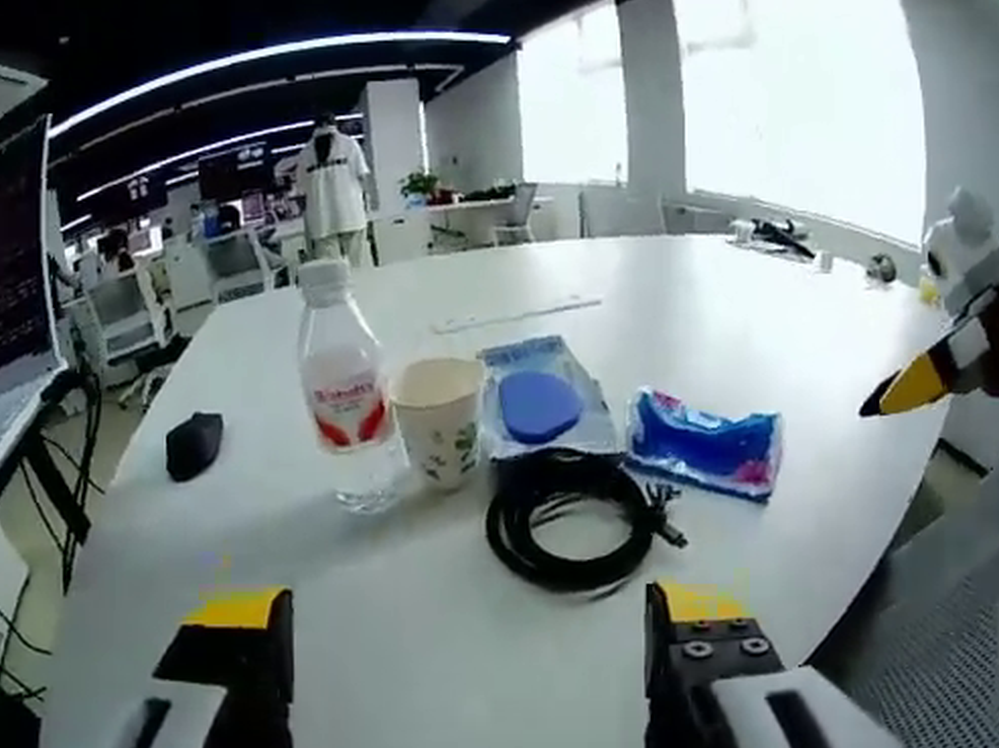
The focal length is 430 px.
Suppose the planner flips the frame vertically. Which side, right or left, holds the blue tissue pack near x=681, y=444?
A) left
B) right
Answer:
B
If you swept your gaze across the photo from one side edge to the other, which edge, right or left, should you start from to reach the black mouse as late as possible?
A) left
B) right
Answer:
B
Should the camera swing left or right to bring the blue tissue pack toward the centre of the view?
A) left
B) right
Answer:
B
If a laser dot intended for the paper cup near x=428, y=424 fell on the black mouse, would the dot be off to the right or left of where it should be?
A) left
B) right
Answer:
A
